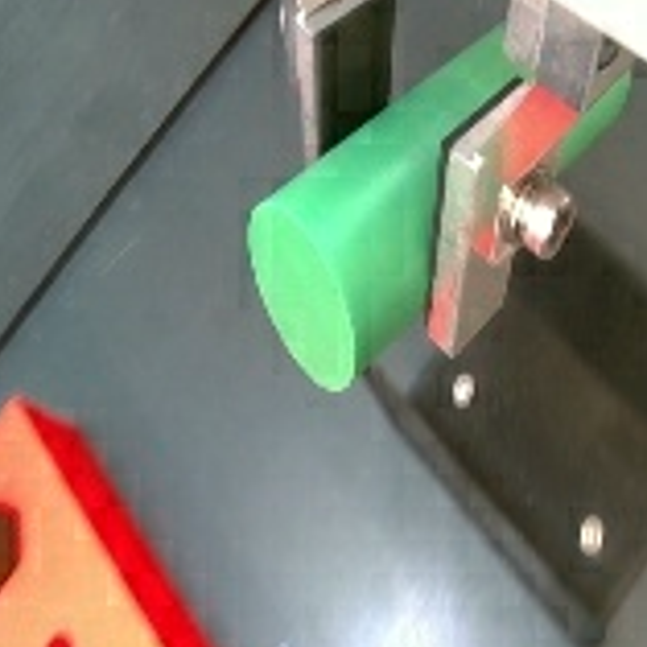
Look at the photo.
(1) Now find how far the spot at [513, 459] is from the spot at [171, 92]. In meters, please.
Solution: Approximately 0.265 m.
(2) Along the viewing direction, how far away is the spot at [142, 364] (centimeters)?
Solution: Approximately 37.7 cm.
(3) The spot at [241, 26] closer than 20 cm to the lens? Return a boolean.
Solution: False
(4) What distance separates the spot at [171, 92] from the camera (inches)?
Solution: Approximately 16.1 in.
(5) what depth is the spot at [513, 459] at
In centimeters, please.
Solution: Approximately 29.3 cm.
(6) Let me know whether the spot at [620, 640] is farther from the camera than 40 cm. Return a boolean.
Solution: False
